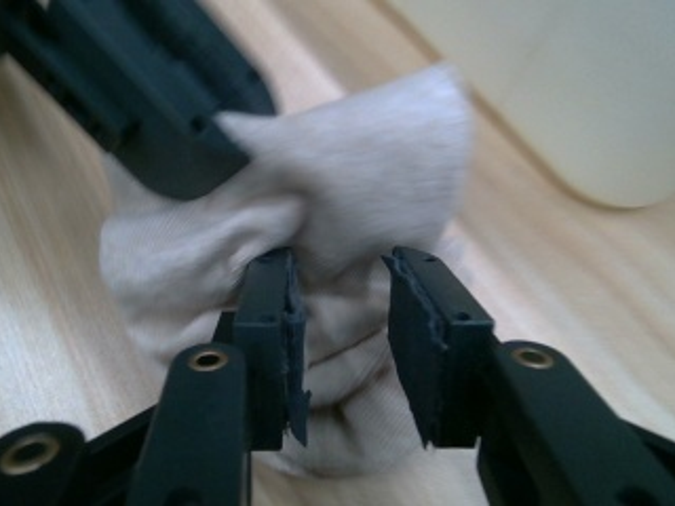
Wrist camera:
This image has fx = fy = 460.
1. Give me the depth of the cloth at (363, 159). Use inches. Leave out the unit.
3.3
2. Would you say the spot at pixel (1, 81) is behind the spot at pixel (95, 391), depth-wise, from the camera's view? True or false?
true
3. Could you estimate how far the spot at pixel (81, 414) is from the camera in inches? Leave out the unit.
4.2
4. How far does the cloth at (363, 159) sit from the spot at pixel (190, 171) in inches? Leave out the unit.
1.2
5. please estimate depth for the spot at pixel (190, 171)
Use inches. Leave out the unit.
3.2
